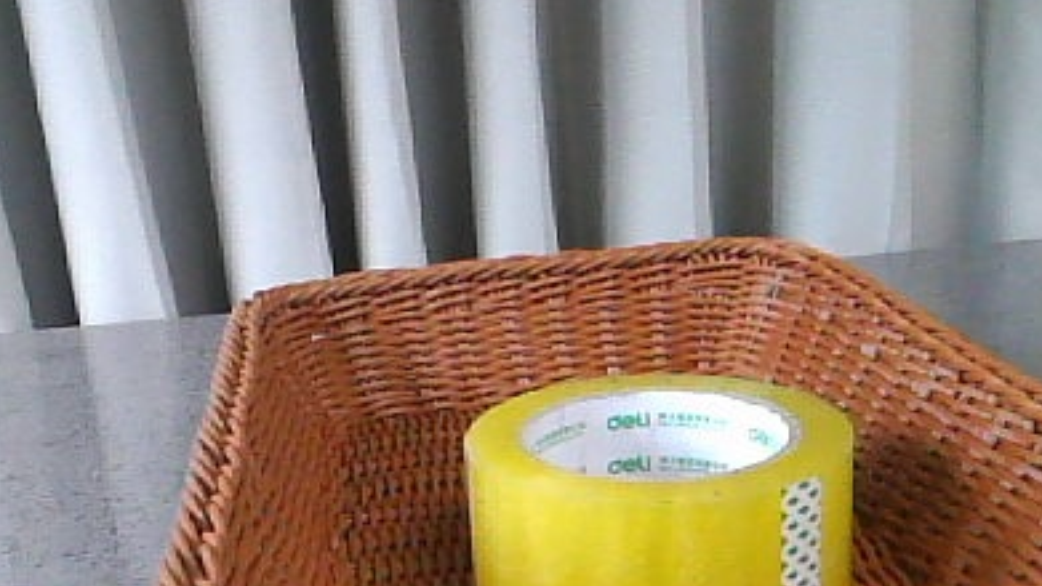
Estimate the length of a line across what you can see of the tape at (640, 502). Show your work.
Actual size ≈ 10.3 cm
Edge pixels: (472, 520), (852, 489)
Size in pixels = √((852 − 472)² + (520 − 489)²) = 381 px
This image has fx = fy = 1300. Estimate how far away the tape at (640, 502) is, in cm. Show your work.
Depth = focal length × actual size / size in pixels = 1300 × 10.3 / 381 = 35.1 cm
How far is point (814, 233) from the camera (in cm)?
79.8
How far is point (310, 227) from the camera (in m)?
0.77
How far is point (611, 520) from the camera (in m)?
0.33
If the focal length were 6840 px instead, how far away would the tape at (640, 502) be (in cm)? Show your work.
Depth = focal length × actual size / size in pixels = 6840 × 10.3 / 381 = 184.9 cm
